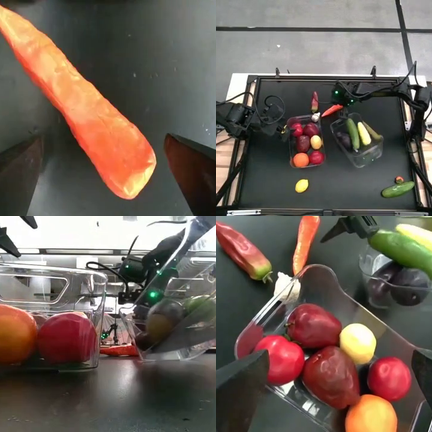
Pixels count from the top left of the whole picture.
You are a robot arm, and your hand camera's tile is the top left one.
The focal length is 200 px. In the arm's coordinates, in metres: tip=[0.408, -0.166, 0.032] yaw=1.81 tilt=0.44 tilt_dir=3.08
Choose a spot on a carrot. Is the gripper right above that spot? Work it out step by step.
Carrot: pixel (73, 108)
Spot straight below the gripper: (107, 141)
Offset right in the picture ≈ -0.020 m
Offset up in the picture ≈ 0.019 m
Picture right, in the arm's axes = (cos(yaw), sin(yaw)) = (cos(1.81), sin(1.81)) = (-0.237, 0.972)
Picture up, in the arm's axes = (-sin(yaw), cos(yaw)) = (-0.972, -0.237)
Move = offset right * picture right + offset up * picture up = -0.020 * (-0.237, 0.972) + 0.019 * (-0.972, -0.237) = (-0.014, -0.024) m
Goal = tip + move = (0.408, -0.166) + (-0.014, -0.024) = (0.394, -0.190) m
Length of the move = sqrt((-0.014)^2 + (-0.024)^2) = 0.028 m
Lined up (within 0.02 m)? 0.028 >= 0.02, so no
